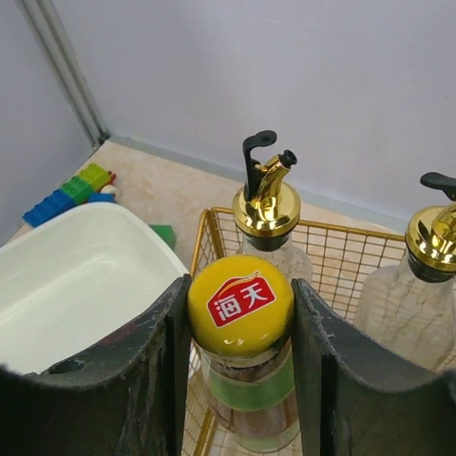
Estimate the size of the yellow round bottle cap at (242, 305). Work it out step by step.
True span: about 3.1 cm
Endpoints: (188, 305), (292, 305)
Span in pixels = 292 - 188 = 104 px
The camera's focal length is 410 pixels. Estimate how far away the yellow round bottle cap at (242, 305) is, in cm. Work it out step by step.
Distance = focal length * true span / span in pixels = 410 * 3.1 / 104 = 12.2 cm
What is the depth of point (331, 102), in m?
0.490
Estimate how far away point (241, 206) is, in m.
0.209
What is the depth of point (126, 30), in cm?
54.4
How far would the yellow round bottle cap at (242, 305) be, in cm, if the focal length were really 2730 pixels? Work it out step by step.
Distance = focal length * true span / span in pixels = 2730 * 3.1 / 104 = 81.4 cm
